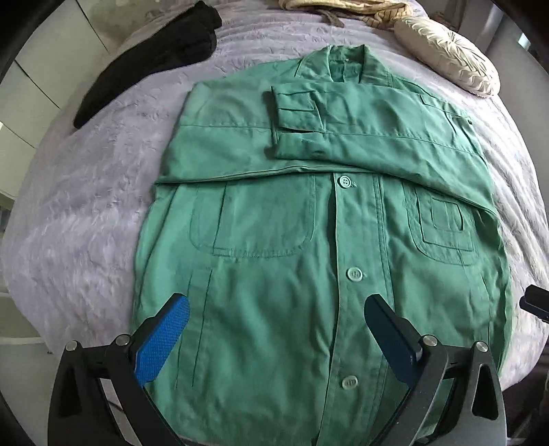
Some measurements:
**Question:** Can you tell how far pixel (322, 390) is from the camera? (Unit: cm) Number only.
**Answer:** 15.4

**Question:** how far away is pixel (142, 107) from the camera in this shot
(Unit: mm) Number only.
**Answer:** 286

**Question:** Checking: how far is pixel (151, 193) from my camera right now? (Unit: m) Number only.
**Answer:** 0.253

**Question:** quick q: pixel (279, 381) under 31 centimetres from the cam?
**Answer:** yes

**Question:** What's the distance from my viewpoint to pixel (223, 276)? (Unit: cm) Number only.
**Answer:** 21.1

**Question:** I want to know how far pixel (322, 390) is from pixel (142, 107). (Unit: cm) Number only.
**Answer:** 49.0

